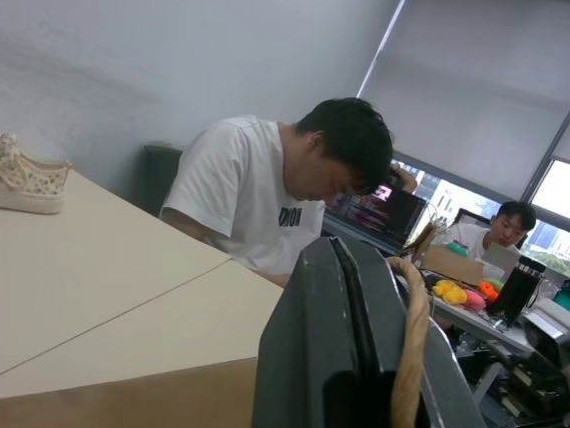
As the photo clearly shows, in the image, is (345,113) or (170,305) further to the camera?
(345,113)

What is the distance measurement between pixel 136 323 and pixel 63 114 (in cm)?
57.6

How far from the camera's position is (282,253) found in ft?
3.40

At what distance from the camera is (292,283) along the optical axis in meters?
0.08

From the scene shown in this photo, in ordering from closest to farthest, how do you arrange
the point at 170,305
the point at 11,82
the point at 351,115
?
the point at 170,305 → the point at 11,82 → the point at 351,115

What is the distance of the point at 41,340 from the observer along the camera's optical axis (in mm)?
343

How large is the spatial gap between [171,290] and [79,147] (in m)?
0.53

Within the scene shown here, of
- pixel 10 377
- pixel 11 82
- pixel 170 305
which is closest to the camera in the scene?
pixel 10 377

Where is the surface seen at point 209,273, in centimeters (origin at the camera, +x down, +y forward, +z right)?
(9.3, 61.9, -11.9)

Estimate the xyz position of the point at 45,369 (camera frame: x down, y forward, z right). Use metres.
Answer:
(0.126, 0.315, -0.194)

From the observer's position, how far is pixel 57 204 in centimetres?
58.1

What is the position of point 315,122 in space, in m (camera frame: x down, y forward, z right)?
(-0.210, 0.900, 0.071)

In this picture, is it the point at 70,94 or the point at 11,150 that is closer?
the point at 11,150

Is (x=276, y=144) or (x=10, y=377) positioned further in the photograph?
(x=276, y=144)

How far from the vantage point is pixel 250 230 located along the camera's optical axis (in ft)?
3.15

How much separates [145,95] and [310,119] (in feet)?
1.45

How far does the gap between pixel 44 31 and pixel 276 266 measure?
69.4cm

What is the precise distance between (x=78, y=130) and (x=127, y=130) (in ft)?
0.54

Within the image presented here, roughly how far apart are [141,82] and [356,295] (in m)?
1.05

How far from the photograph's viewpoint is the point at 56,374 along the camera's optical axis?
1.034 feet

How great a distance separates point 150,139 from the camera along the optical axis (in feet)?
3.65

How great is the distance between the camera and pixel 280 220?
101.3 cm

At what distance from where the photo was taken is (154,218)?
0.75 meters
